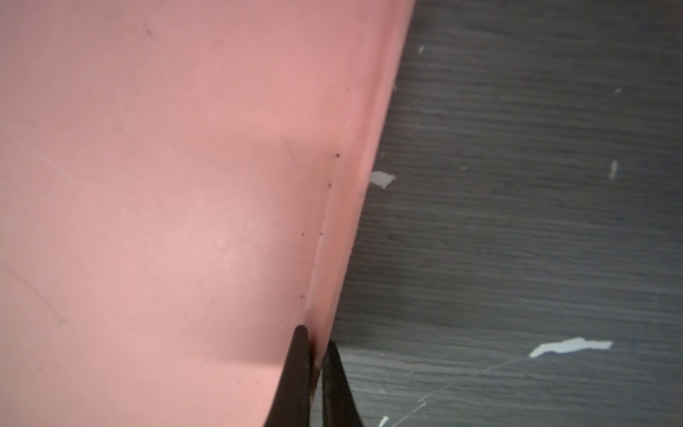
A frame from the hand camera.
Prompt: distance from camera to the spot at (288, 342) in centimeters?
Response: 9.4cm.

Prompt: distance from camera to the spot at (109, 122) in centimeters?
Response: 7.4cm.

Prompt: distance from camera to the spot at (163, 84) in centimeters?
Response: 7.0cm.

